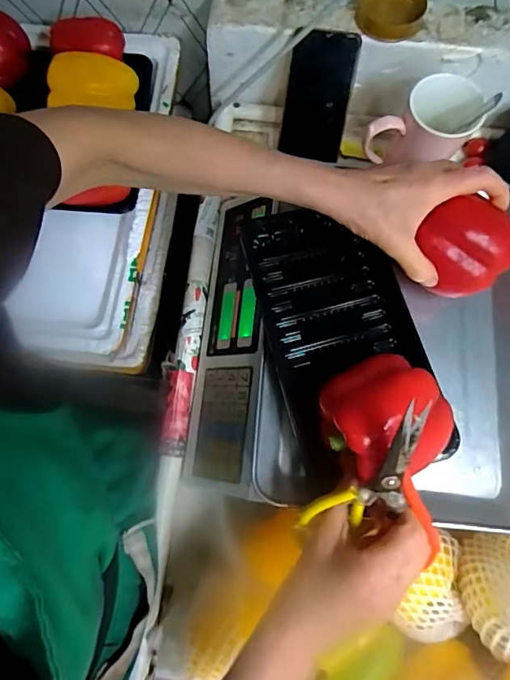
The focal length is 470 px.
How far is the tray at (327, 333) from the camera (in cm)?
42.6
